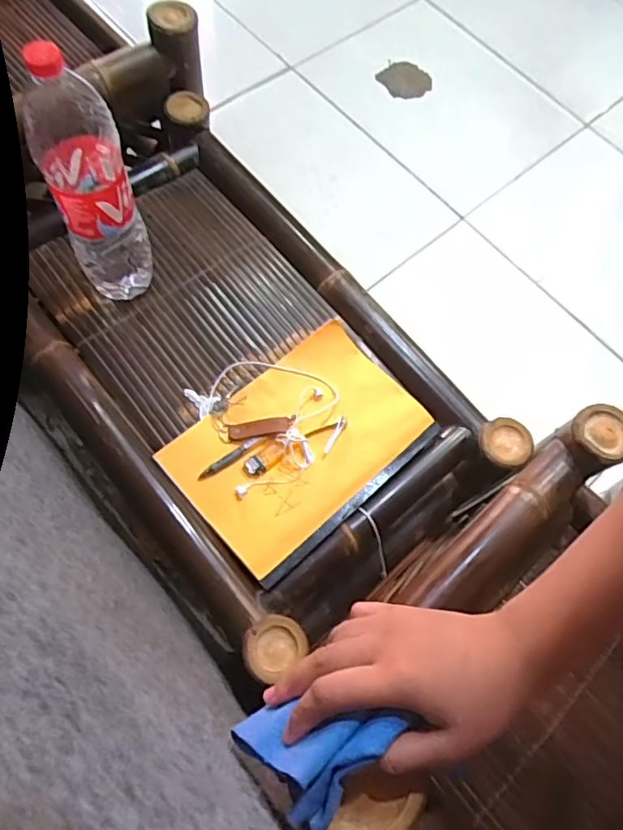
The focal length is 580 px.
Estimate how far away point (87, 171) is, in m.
0.60
